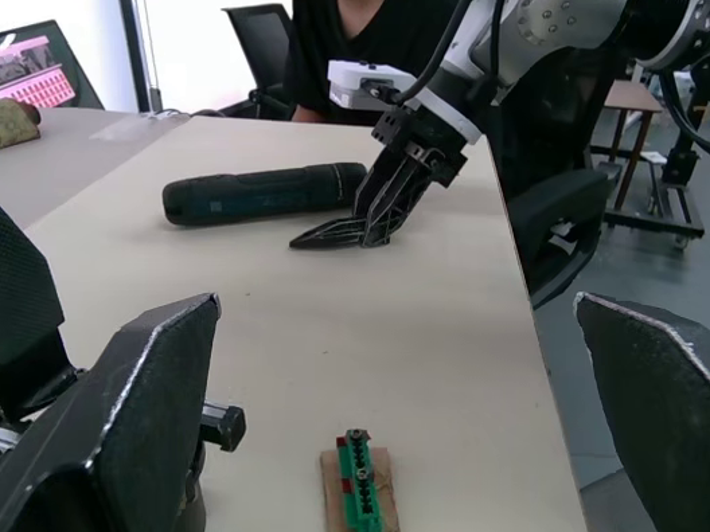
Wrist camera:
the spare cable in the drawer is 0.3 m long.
what is distance between the person @ (x=371, y=12) and pixel (x=533, y=433) Answer: Looks like 78 centimetres.
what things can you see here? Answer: there's a robot arm, a dark cylindrical object, a small green piece on a brown base, a pale table, some black chairs, a screen and a person.
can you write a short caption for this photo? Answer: a robot arm reaches down to a pale tabletop while someone sits behind it.
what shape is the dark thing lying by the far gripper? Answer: it's a long cylinder with rounded edges.
How much distance separates the camera from the person @ (x=371, y=12)? Answer: That's 86 centimetres.
Depth to pixel (x=433, y=186), please. Answer: The depth is 52 centimetres.
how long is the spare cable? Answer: 0.3 m
